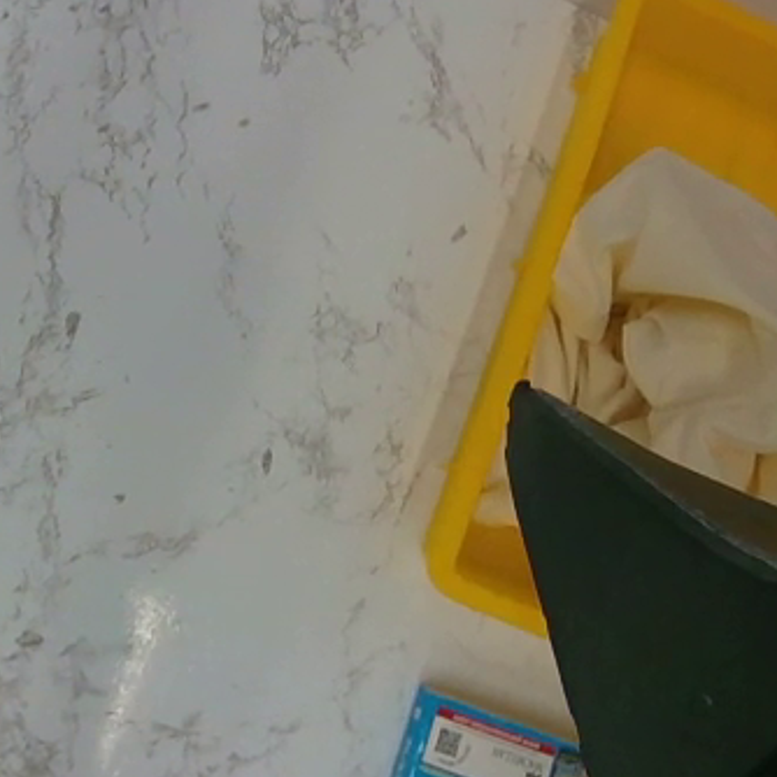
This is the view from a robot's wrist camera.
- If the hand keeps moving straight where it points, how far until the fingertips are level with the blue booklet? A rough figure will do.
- 26 mm
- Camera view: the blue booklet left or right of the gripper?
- Right
